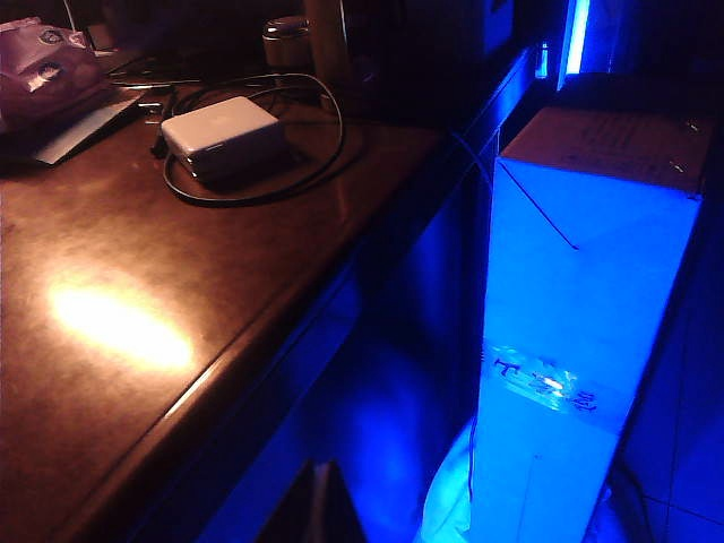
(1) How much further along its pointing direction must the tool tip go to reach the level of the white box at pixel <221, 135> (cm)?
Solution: 33.2
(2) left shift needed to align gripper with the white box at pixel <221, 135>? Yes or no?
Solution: yes
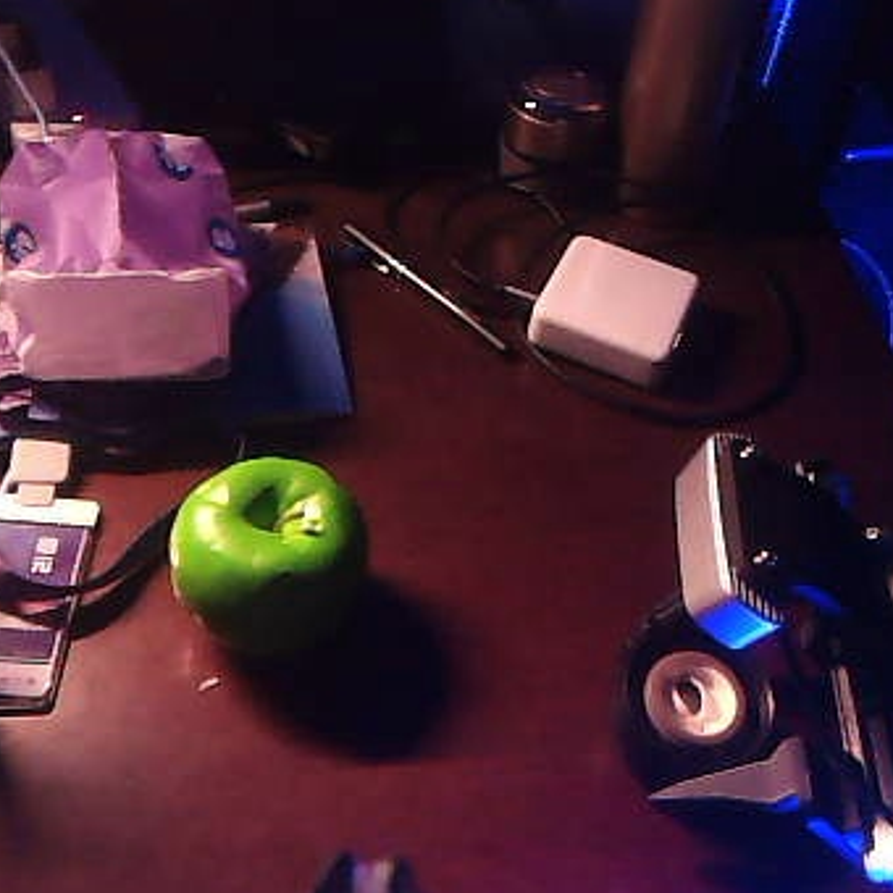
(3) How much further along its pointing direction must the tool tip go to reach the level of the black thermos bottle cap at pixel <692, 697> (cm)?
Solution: 29.1
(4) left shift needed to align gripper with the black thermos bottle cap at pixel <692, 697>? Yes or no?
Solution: no
